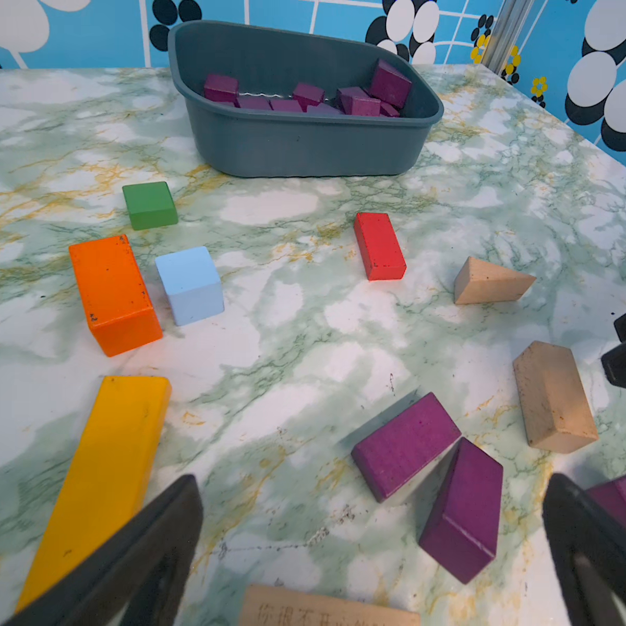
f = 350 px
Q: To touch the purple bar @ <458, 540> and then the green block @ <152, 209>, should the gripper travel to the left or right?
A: left
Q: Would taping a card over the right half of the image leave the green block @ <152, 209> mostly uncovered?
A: yes
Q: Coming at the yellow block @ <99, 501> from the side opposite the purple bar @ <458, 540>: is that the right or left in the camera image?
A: left
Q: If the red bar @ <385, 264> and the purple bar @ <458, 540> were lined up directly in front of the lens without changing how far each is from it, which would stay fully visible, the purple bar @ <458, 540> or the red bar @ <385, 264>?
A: the purple bar
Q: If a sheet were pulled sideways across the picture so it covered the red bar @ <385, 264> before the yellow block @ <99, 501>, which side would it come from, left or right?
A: right
